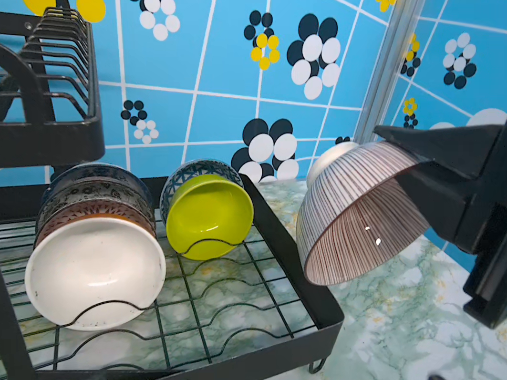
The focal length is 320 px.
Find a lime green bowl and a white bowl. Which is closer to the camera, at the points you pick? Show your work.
Lime green bowl: pixel (208, 219), depth ≈ 44.4 cm
White bowl: pixel (93, 269), depth ≈ 34.0 cm
Depths: 34.0 < 44.4
Closer: white bowl
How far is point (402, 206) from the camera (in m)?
0.221
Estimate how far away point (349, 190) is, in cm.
17.3
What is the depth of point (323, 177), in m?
0.191
